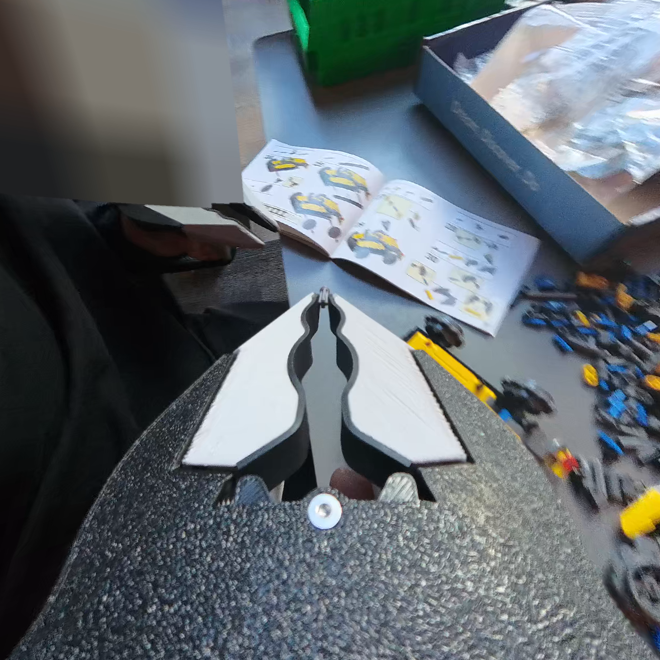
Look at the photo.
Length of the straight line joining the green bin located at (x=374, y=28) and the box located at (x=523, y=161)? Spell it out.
Twenty-nine centimetres.
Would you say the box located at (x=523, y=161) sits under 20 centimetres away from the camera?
No.
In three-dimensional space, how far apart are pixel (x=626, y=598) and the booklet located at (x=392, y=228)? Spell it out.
Thirty-three centimetres.
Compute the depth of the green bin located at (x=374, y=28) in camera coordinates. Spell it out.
Thirty-eight centimetres.
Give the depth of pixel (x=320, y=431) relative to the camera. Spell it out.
Twenty-six centimetres.
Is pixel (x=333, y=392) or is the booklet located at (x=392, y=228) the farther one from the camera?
The booklet located at (x=392, y=228).
